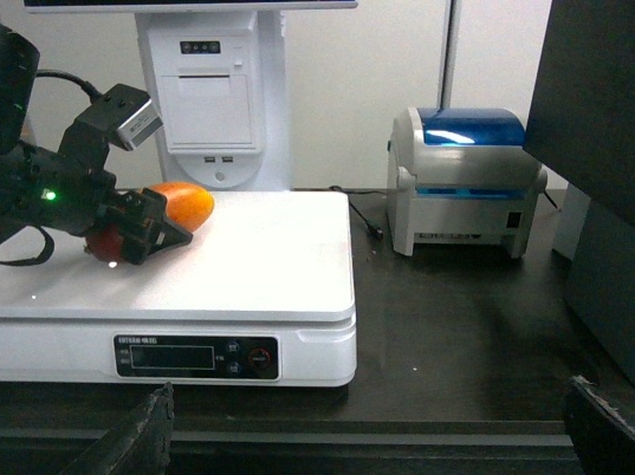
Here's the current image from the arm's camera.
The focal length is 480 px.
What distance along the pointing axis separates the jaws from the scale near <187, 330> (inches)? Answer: 9.1 in
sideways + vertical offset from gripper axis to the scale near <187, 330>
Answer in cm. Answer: left by 11.5 cm, down by 14.2 cm
